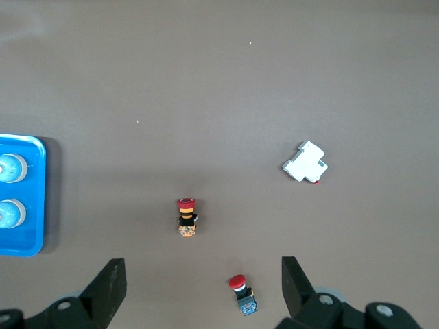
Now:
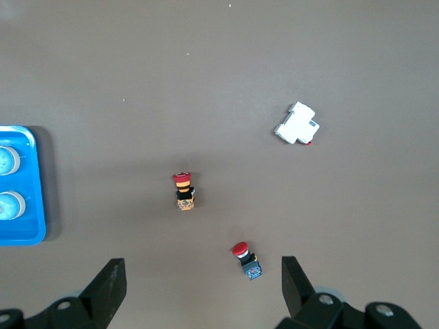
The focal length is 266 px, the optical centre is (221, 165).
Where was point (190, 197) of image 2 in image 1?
[192, 224]
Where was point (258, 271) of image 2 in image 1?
[254, 307]
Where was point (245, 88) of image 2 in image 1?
[258, 122]
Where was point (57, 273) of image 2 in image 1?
[47, 288]
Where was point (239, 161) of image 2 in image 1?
[244, 192]
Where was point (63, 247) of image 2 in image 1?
[57, 261]
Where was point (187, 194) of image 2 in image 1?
[190, 221]
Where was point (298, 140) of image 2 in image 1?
[305, 178]
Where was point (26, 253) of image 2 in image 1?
[19, 263]
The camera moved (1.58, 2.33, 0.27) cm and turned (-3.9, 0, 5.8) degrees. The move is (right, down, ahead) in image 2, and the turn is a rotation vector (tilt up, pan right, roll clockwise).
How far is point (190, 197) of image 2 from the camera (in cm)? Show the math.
Same point in image 1: (192, 224)
Lens distortion: small
Corrected for the turn = (192, 224) rotated by (3.9, 0, -5.8) degrees = (197, 208)
Parallax in y = 208 − 197 = 11 px
Pixels from centre = 208 − 165 = 43 px
Depth = (focal length × move down − pixels from centre × move ahead) ÷ parallax = (266 × 2.33 − 43 × 0.27) ÷ 11 = (619.78 − 11.61) ÷ 11 = 608.17 ÷ 11 = 55.3 cm
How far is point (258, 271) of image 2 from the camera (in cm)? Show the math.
Same point in image 1: (254, 307)
Lens distortion: small
Corrected for the turn = (254, 307) rotated by (3.9, 0, -5.8) degrees = (266, 281)
Parallax in y = 281 − 271 = 10 px
Pixels from centre = 281 − 165 = 116 px
Depth = (focal length × move down − pixels from centre × move ahead) ÷ parallax = (266 × 2.33 − 116 × 0.27) ÷ 10 = (619.78 − 31.32) ÷ 10 = 588.46 ÷ 10 = 58.8 cm
